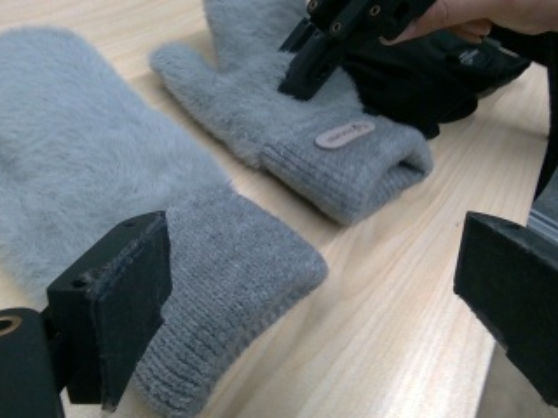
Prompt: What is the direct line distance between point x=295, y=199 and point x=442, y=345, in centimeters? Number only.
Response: 10.0

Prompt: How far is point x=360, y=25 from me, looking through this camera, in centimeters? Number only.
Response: 19.0

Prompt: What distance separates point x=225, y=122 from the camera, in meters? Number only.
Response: 0.214

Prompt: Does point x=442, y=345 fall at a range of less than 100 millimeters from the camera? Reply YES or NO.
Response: NO

